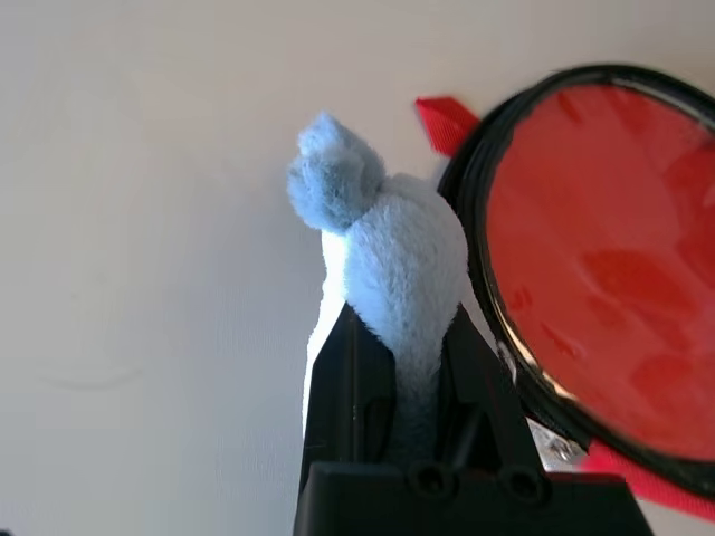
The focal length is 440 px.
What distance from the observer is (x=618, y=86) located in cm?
21.3

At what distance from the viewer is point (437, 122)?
19.6 centimetres

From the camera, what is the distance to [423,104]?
0.20 m

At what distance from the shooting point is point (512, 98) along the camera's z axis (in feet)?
0.66

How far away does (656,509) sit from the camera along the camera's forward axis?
17.5 cm

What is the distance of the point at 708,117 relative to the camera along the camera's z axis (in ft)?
0.70

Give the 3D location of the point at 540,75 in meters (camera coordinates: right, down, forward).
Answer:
(0.088, -0.094, 0.209)

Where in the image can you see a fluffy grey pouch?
[384, 251]

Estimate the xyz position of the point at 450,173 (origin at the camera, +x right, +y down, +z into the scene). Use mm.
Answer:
(41, -42, 192)

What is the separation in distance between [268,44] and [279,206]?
75 millimetres

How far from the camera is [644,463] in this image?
6.81 inches

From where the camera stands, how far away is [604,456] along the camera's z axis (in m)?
0.17
